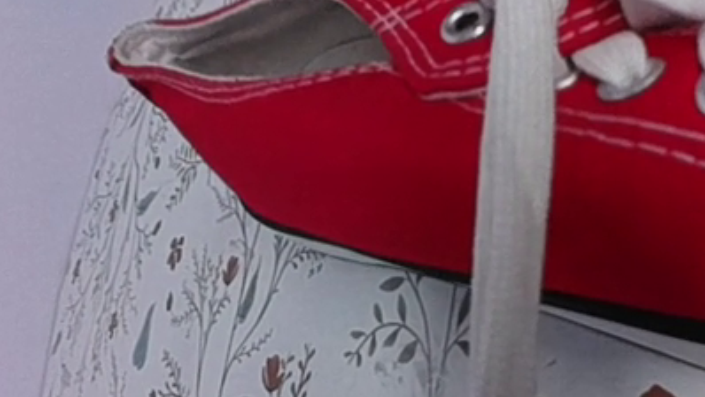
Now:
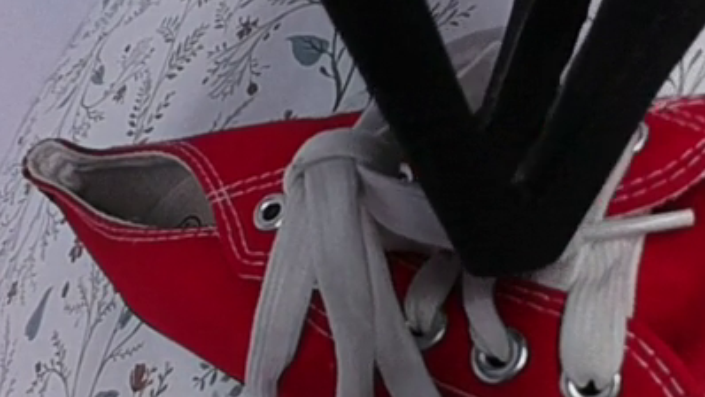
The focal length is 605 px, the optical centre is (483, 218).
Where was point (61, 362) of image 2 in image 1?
[177, 383]
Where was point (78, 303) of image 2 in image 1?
[187, 311]
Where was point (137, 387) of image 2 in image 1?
[273, 385]
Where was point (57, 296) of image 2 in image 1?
[162, 311]
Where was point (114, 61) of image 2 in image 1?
hidden
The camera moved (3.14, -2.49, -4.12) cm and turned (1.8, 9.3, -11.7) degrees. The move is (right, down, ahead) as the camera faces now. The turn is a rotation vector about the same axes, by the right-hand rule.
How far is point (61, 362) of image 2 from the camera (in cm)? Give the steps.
In image 1: (177, 383)
Lens distortion: too large to triangulate
Depth by eye ≈ 22.8 cm
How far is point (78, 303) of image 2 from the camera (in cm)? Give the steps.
In image 1: (187, 311)
Lens distortion: too large to triangulate
Depth by eye ≈ 24.0 cm
